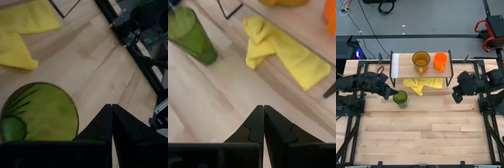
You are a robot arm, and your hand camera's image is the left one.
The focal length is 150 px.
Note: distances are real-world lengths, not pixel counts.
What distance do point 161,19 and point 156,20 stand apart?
2265mm

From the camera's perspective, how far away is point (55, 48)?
41.9cm

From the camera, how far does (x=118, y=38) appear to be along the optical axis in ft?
2.15

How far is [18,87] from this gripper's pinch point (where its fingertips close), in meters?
0.27

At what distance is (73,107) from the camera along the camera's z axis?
0.671 ft

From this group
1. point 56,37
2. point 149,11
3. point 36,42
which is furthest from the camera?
point 149,11

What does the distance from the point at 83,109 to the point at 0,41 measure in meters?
0.25

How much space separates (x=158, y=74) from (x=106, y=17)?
0.40m

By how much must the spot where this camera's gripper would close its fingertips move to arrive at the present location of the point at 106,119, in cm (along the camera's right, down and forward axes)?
(-0.9, -0.2, -3.1)

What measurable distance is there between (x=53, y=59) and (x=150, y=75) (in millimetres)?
506

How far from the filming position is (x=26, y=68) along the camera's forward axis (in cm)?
33.7

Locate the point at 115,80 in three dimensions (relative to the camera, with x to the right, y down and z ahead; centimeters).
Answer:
(11.5, -1.3, 54.9)

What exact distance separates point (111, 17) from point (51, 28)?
32.3 centimetres

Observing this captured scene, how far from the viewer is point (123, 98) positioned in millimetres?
546

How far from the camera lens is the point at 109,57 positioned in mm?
570

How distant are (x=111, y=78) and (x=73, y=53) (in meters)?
0.17

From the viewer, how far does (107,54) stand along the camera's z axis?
1.862ft

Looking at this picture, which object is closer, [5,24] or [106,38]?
[5,24]

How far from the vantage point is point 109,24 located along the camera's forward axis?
25.31 inches

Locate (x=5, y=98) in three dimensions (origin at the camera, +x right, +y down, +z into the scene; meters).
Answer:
(-0.151, 0.028, 0.305)

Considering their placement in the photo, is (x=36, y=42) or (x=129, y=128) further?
(x=36, y=42)

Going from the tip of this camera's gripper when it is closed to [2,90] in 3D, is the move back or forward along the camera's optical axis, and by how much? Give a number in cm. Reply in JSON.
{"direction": "forward", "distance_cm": 19.8}

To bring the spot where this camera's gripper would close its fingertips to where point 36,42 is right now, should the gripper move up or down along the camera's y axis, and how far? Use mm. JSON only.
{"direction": "up", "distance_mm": 123}

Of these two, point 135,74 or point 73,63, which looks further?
point 135,74

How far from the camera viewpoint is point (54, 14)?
452mm

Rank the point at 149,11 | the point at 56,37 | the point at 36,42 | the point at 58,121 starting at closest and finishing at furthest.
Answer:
the point at 58,121 < the point at 36,42 < the point at 56,37 < the point at 149,11

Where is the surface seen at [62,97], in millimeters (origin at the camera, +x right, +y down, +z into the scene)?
(-28, 18, 205)
